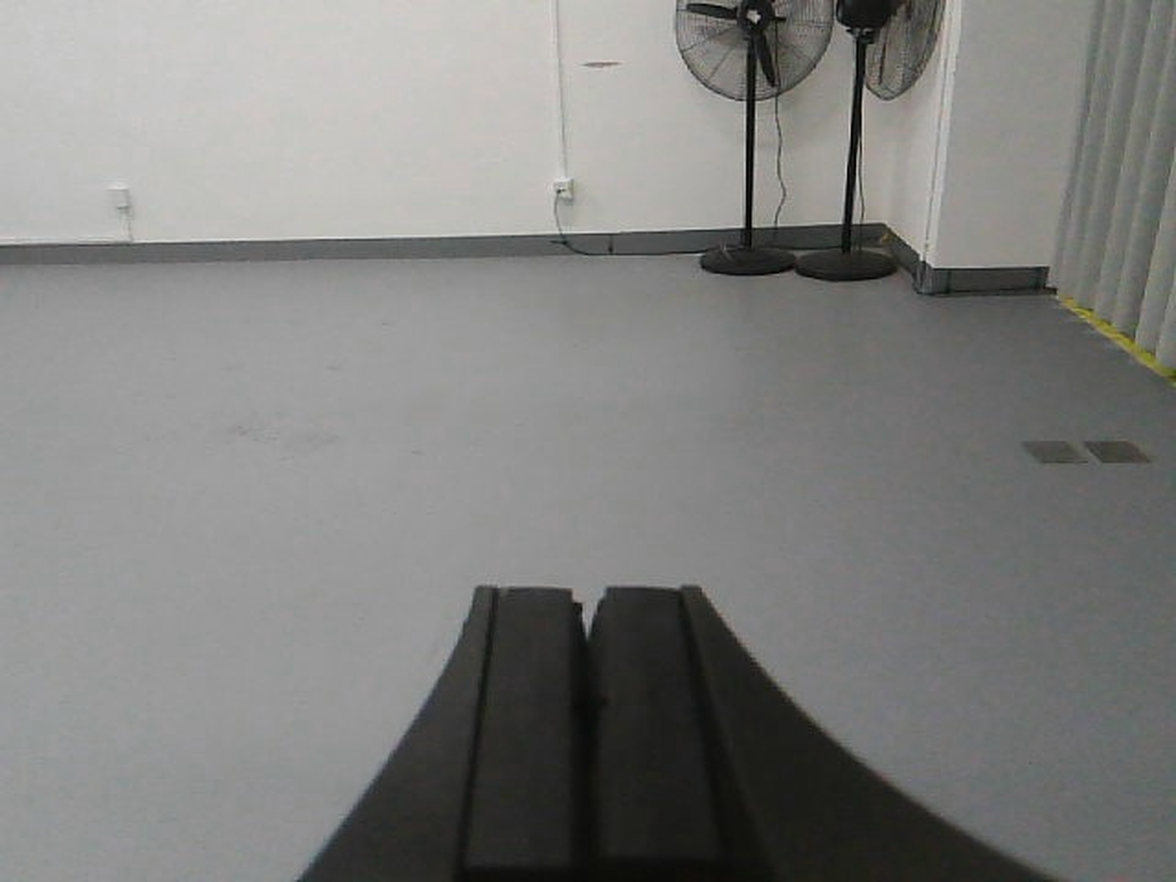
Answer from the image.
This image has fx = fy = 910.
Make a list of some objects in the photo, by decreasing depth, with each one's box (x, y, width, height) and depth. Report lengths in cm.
- white wall outlet: [107, 184, 25, 29]; 416.2 cm
- white wall outlet: [553, 176, 22, 26]; 392.3 cm
- black pedestal fan: [676, 0, 156, 276]; 352.0 cm
- black pedestal fan: [796, 0, 147, 281]; 336.0 cm

